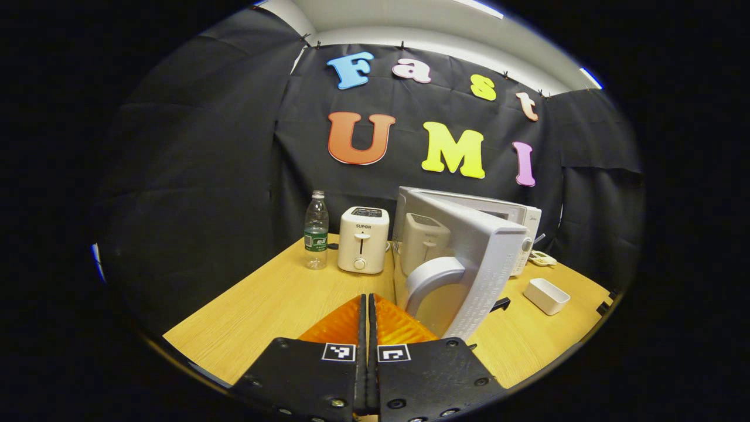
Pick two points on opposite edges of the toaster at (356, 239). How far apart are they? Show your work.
Real size ≈ 11.4 cm
Edge pixels: (339, 238), (387, 242)
Size in the image = sqrt((387 - 339)^2 + (242 - 238)^2) = 48 px
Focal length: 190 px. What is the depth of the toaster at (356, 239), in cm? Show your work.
Distance = focal length * real size / size in the image = 190 * 11.4 / 48 = 45.1 cm
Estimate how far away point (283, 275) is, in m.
0.391
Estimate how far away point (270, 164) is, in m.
0.725
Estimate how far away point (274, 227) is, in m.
0.795
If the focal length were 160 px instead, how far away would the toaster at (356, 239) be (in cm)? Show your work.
Distance = focal length * real size / size in the image = 160 * 11.4 / 48 = 38.0 cm
